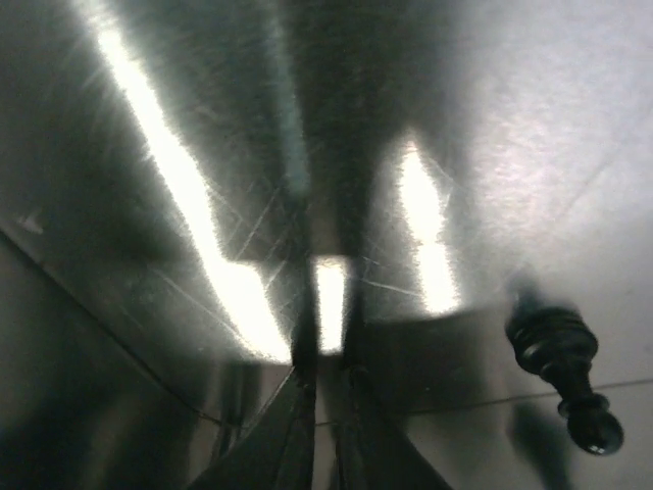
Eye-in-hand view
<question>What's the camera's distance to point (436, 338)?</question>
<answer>Maybe 8.2 cm.</answer>
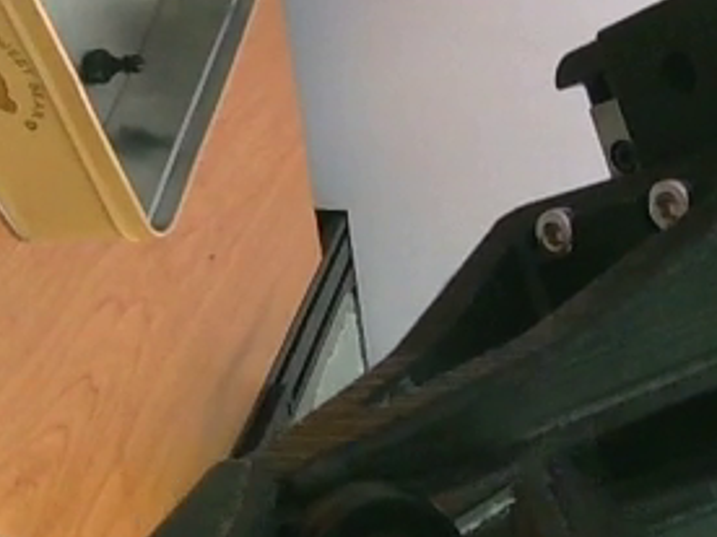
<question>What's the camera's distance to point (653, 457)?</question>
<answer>Maybe 13.0 cm.</answer>
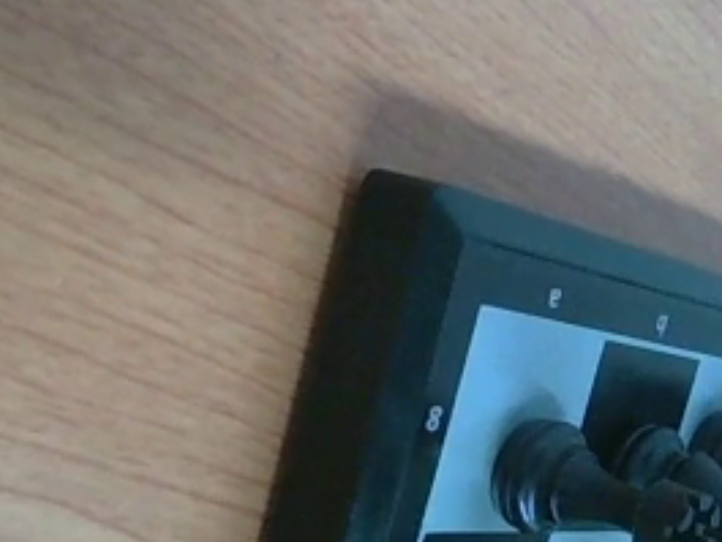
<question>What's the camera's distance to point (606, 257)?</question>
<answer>Maybe 16.8 cm.</answer>
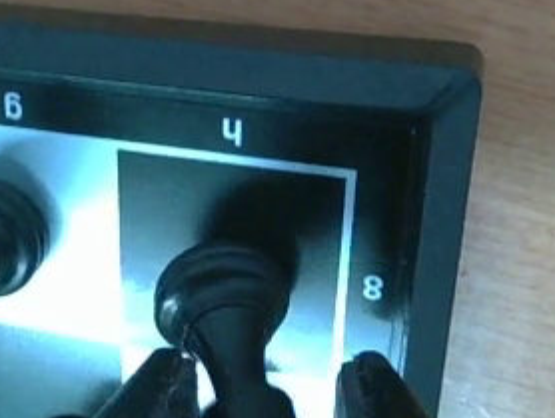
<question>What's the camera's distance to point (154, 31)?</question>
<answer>Maybe 10.4 cm.</answer>
